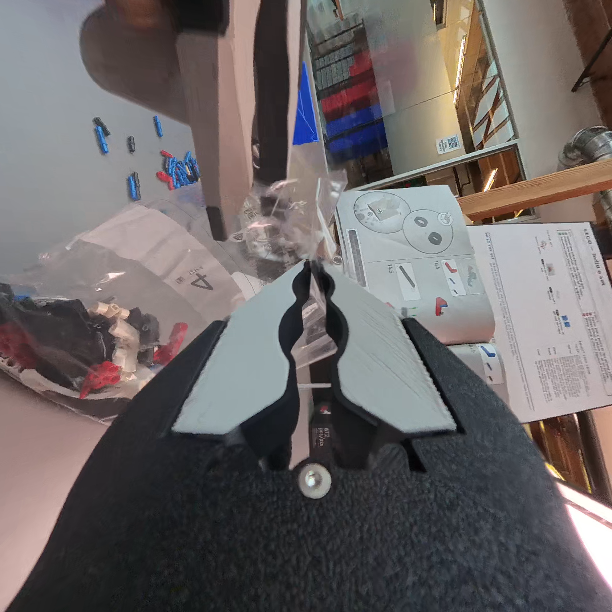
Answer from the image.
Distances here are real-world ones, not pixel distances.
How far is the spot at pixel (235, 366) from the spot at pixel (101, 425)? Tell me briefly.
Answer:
Roughly 237 millimetres in a straight line.
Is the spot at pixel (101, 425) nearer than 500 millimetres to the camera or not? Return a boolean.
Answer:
True
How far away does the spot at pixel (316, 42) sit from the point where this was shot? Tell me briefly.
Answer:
Roughly 4610 millimetres.
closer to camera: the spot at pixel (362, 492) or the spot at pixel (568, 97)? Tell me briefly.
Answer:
That's the spot at pixel (362, 492).
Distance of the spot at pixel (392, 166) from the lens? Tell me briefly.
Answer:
Estimated at 4023 millimetres.
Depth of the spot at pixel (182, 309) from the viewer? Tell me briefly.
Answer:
Close to 191 millimetres.
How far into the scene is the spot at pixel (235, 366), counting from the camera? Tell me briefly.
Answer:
81 millimetres.
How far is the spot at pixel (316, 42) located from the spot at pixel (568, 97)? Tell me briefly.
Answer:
It comes to 3763 millimetres.
